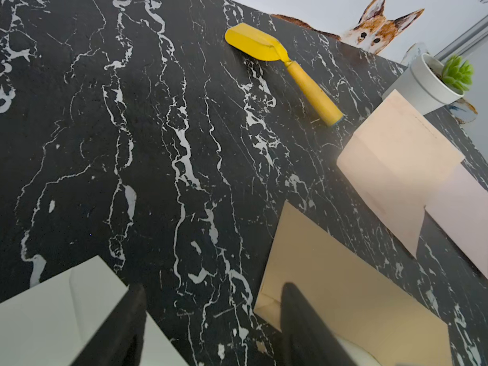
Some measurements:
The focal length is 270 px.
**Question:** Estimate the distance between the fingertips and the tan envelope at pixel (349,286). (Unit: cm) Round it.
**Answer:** roughly 22 cm

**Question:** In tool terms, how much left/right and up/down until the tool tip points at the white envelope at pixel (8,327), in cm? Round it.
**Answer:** 11 cm to the left, 6 cm down

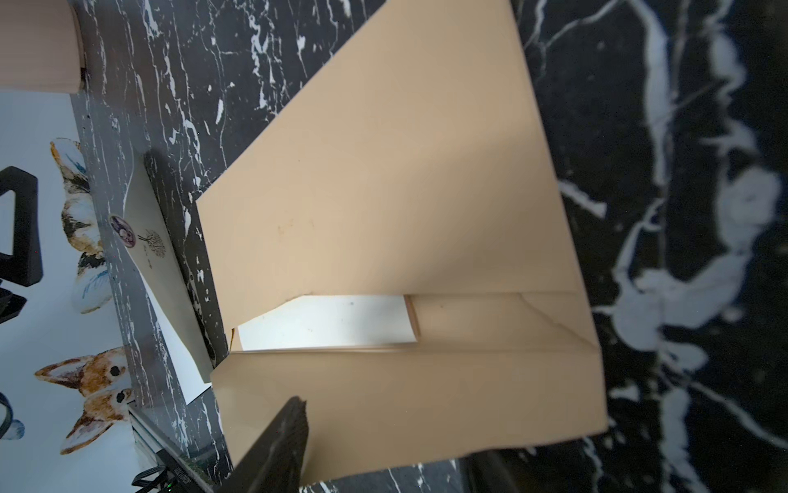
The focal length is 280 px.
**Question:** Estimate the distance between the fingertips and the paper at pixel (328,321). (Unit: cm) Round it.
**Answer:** roughly 5 cm

